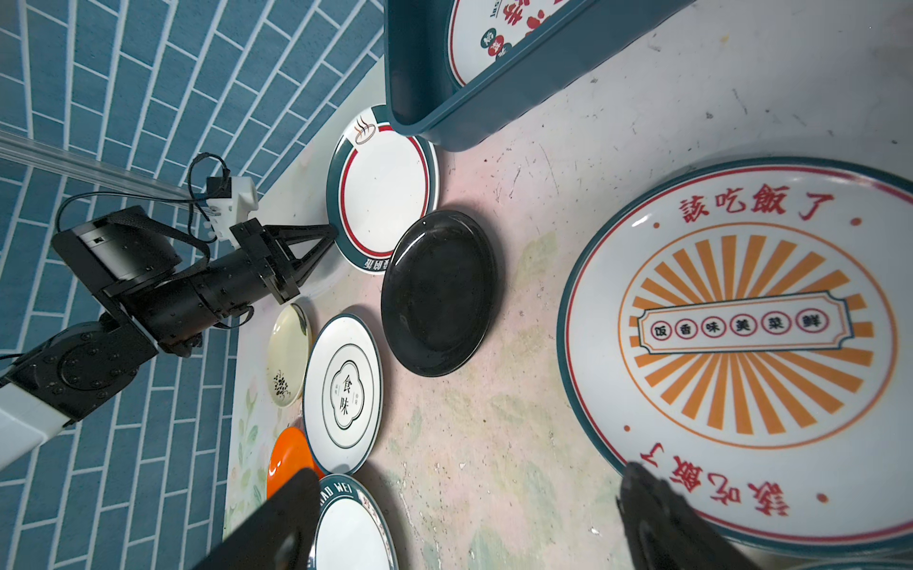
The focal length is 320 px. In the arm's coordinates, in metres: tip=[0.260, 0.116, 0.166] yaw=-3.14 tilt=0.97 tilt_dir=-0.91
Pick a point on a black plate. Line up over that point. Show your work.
Black plate: at (442, 271)
Where the gripper would land: (615, 428)
Offset right in the image ≈ -0.149 m
Offset up in the image ≈ 0.127 m
Image right, in the arm's axes = (cos(yaw), sin(yaw)) = (cos(-3.14), sin(-3.14)) = (-1.000, -0.002)
Image up, in the arm's axes = (-sin(yaw), cos(yaw)) = (0.002, -1.000)
Move = offset right * image right + offset up * image up = -0.149 * (-1.000, -0.002) + 0.127 * (0.002, -1.000) = (0.149, -0.127) m
Target = tip + move = (0.260, 0.116) + (0.149, -0.127) = (0.409, -0.011) m
Length of the move = sqrt(0.149^2 + (-0.127)^2) = 0.196 m
Lined up before the move (within 0.02 m)? 0.196 >= 0.02, so no
